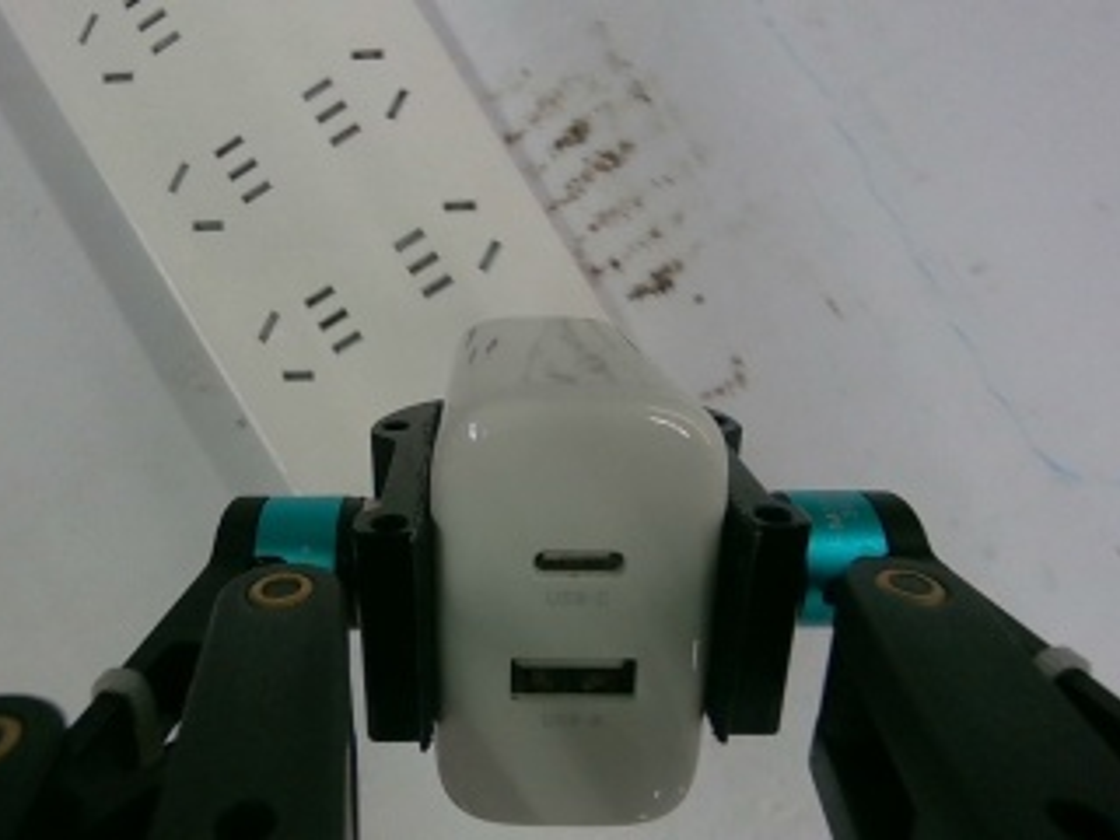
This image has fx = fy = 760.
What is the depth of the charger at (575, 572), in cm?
8.1
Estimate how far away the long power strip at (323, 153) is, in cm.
18.1
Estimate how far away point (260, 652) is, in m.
0.062
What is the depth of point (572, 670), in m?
0.082
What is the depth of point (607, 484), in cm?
7.7
